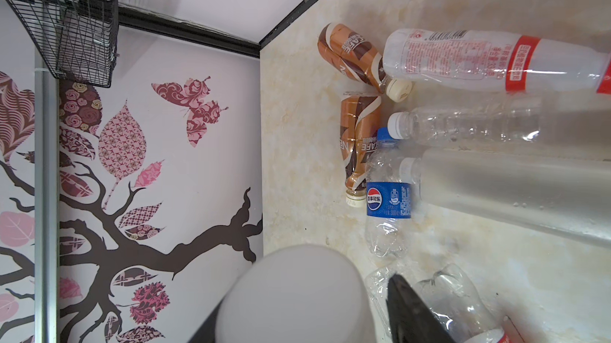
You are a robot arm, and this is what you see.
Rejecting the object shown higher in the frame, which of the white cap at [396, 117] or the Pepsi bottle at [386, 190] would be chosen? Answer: the Pepsi bottle
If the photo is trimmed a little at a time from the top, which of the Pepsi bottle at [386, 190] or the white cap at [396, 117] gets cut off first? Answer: the white cap
